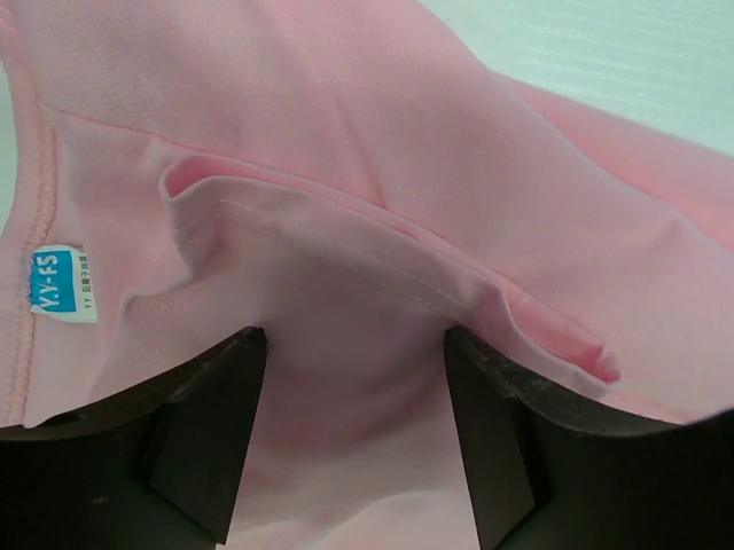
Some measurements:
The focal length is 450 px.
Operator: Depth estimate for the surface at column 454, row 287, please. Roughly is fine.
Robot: about 135 millimetres
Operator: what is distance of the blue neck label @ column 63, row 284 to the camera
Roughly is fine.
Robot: about 138 millimetres
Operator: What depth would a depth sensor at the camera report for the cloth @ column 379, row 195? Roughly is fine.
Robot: about 133 millimetres
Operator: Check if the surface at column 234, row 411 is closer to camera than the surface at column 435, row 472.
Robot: yes
